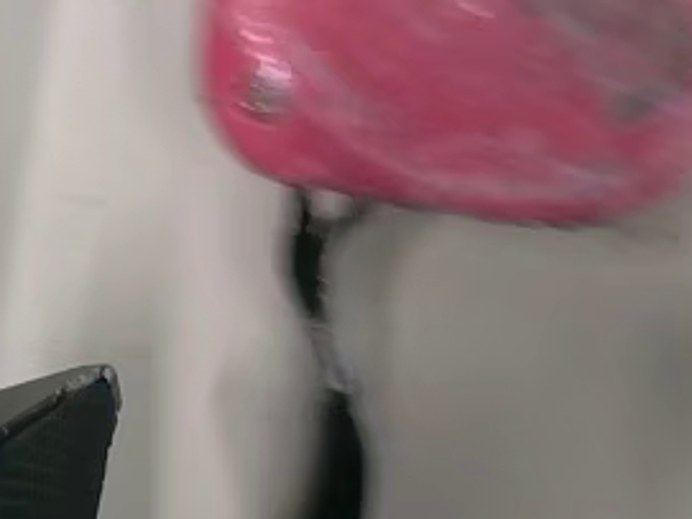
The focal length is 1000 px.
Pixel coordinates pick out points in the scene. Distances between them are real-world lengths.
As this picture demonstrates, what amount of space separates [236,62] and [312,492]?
4.8cm

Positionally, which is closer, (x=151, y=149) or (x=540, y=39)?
(x=540, y=39)

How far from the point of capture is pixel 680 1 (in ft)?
0.29

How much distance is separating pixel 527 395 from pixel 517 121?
0.03 m

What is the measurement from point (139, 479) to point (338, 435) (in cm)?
2.4

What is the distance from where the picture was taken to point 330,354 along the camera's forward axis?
11.2 centimetres

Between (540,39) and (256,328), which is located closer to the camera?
(540,39)

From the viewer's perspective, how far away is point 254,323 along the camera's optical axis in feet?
0.37

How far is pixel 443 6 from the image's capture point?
93 mm

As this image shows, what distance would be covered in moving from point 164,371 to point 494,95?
0.05 m

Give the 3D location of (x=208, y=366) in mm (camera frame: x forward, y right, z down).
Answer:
(115, -16, 12)

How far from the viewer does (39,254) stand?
118mm

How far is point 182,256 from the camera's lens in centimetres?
11.5

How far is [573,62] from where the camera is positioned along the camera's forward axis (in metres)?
0.09

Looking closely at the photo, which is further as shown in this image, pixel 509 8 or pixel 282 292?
pixel 282 292

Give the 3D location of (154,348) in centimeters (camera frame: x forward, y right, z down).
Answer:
(11.6, -2.2, 1.0)

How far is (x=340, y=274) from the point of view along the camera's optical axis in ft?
0.36

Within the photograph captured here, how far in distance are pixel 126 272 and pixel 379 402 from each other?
1.29 inches

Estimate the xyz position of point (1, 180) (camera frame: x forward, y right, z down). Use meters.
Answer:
(0.119, -0.040, -0.009)

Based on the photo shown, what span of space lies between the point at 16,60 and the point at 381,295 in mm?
50

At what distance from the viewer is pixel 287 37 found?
0.316 ft
